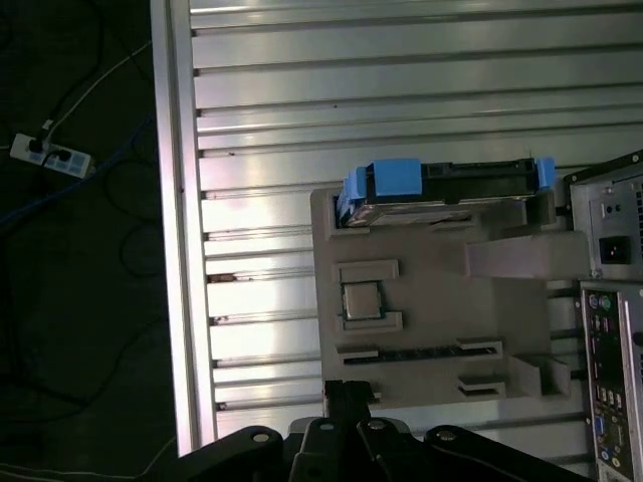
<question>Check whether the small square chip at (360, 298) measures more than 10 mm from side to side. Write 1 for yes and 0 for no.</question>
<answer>1</answer>
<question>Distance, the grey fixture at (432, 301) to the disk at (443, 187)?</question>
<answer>about 172 mm</answer>
